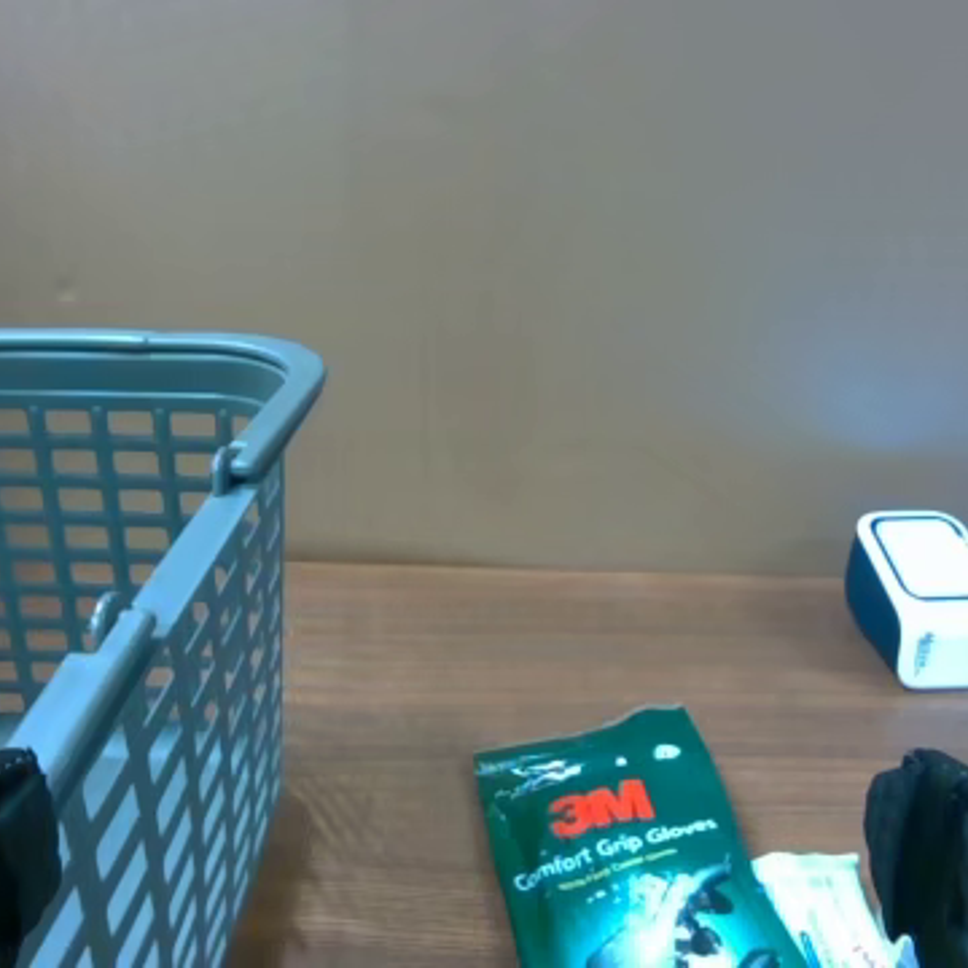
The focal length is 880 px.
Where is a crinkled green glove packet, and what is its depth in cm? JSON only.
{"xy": [619, 856], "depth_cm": 45.6}
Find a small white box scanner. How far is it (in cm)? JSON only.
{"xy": [931, 603], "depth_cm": 62.1}
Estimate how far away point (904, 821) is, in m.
0.094
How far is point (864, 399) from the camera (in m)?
0.705
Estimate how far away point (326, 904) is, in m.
0.468
